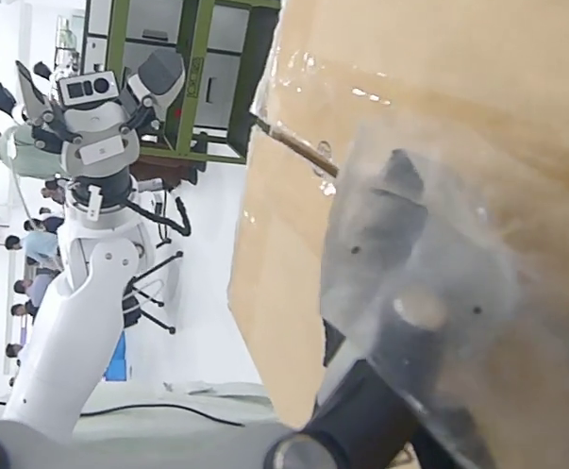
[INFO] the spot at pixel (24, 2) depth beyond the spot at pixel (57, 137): 455.3 centimeters
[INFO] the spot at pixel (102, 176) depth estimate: 38.3 centimeters
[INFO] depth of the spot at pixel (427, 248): 8.7 centimeters
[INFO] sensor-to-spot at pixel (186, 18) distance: 148.7 centimeters
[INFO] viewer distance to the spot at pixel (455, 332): 8.5 centimeters
